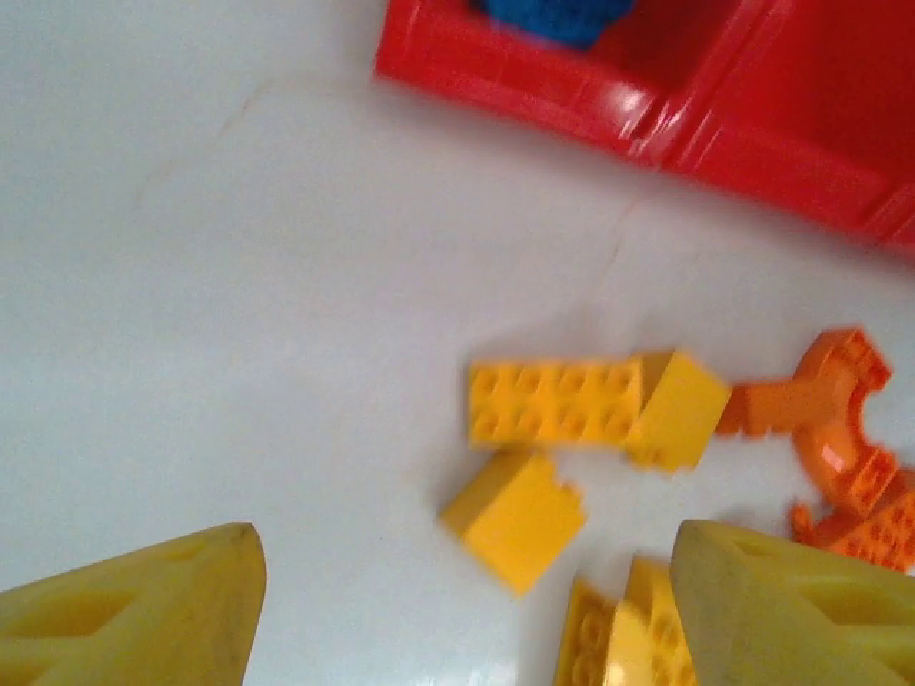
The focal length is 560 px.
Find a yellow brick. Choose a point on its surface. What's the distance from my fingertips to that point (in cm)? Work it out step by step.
Where the fingertips would meet: at (467, 551), depth ≈ 9.4 cm
Yellow brick: at (516, 518), depth ≈ 19.2 cm
Ahead = object depth - fingertip depth = 19.2 - 9.4 = 9.8 cm
Right of the fingertips ≈ 1.8 cm
Down from the fingertips ≈ 2.5 cm
Total distance = sqrt(ahead^2 + right^2 + down^2) = sqrt(9.8^2 + 1.8^2 + 2.5^2) = 10.3 cm
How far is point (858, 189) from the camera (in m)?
0.245
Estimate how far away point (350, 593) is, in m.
0.203
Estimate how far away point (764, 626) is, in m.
0.067
